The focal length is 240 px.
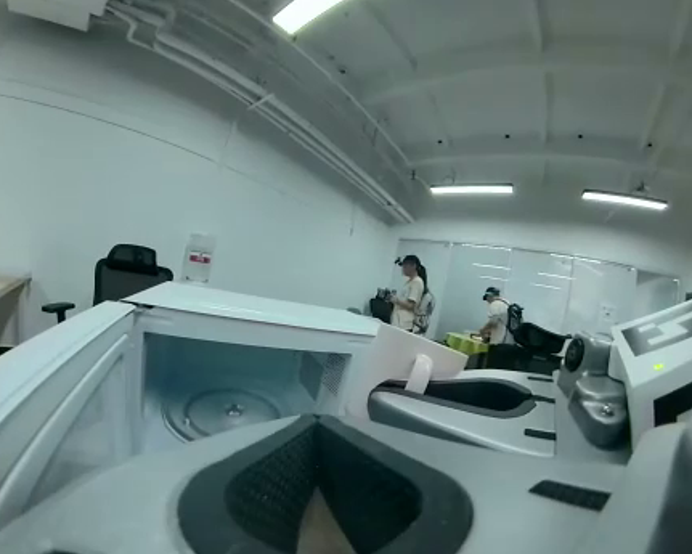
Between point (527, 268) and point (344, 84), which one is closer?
point (344, 84)

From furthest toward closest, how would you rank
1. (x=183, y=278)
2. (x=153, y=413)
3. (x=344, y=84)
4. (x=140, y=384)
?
1. (x=344, y=84)
2. (x=183, y=278)
3. (x=153, y=413)
4. (x=140, y=384)

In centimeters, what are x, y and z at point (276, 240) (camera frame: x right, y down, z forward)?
(-83.9, -46.5, 289.1)

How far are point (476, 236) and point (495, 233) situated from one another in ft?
1.130

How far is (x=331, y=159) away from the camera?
9.962 feet

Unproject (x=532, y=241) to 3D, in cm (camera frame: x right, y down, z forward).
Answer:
(318.2, -64.2, 370.7)

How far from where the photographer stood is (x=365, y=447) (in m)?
0.075

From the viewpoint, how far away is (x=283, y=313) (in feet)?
1.216

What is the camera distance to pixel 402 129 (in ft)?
11.675

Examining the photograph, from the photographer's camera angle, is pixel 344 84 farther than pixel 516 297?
No

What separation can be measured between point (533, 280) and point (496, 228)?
1.087 m

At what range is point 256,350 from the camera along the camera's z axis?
0.517m

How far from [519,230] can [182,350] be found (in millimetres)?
4902

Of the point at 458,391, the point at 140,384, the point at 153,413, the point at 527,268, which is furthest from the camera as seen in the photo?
the point at 527,268

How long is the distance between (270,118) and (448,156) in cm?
279.1

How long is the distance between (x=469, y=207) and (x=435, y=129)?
1639 mm

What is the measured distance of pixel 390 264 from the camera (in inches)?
204.32

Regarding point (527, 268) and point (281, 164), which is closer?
point (281, 164)

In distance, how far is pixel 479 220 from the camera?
4.246 metres

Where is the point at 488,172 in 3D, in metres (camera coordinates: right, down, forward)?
(2.522, -1.842, 3.900)

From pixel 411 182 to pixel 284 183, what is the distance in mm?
2714

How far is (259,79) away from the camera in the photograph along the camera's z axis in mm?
2098

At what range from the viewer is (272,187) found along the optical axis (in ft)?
9.114
